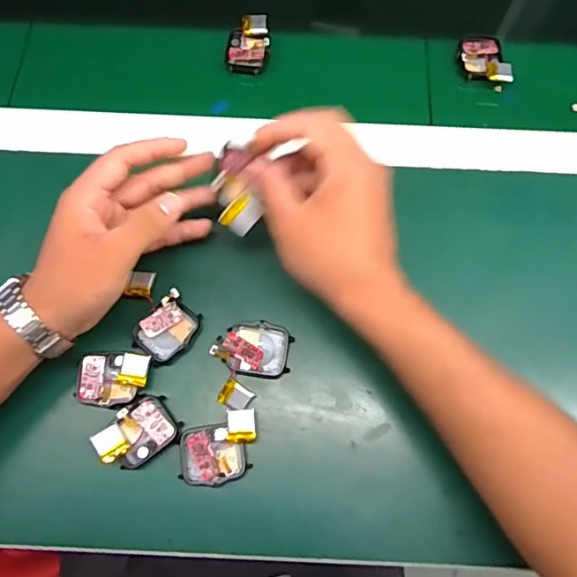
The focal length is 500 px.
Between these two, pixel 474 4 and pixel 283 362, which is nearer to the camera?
pixel 283 362

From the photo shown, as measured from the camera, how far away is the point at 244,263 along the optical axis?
0.397m

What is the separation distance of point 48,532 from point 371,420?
23.5 centimetres

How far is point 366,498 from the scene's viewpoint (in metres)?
0.340

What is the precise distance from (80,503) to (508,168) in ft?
1.372

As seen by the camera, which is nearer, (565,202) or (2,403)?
(2,403)

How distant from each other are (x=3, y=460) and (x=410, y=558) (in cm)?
28.8

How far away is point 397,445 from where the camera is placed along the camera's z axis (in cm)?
35.1

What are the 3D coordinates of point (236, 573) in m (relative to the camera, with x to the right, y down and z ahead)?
(-0.042, 0.230, 0.403)

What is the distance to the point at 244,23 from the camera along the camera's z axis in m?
0.445

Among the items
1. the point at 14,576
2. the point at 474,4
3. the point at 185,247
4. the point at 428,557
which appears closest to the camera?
the point at 428,557

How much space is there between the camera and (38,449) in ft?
1.192

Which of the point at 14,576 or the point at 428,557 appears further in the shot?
the point at 14,576

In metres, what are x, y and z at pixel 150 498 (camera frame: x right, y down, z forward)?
(-0.097, 0.147, 0.350)

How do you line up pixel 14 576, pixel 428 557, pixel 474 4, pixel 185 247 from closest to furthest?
1. pixel 428 557
2. pixel 185 247
3. pixel 14 576
4. pixel 474 4

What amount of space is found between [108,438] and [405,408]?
0.682 ft

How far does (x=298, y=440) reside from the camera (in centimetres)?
35.2

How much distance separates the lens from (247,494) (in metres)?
0.344

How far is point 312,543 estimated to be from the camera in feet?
1.085

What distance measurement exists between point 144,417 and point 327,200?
7.59 inches

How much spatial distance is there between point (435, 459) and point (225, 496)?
148mm

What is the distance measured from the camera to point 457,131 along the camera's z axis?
0.427m

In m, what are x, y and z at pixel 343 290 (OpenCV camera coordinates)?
(0.033, 0.001, 0.297)
